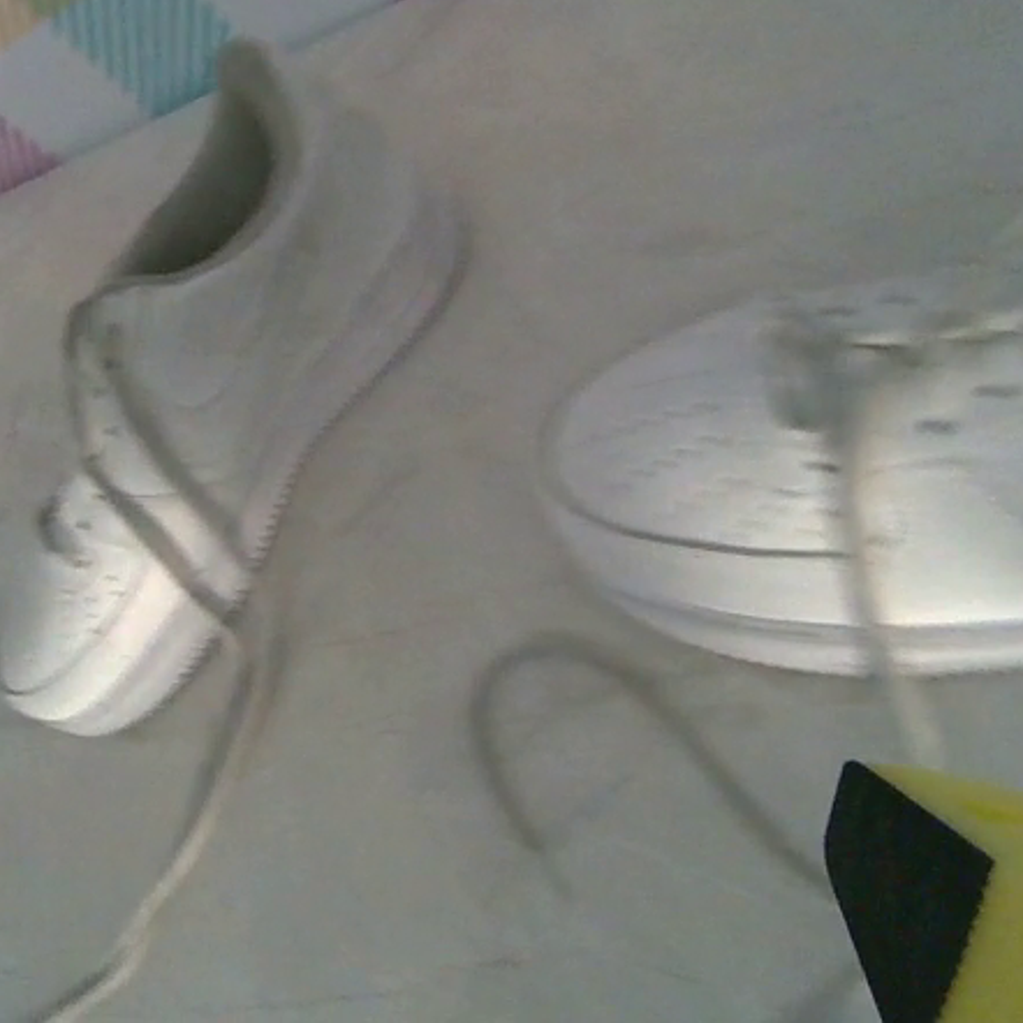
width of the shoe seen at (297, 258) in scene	11 cm
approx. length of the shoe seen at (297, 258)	27 cm
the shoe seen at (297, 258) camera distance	32 cm
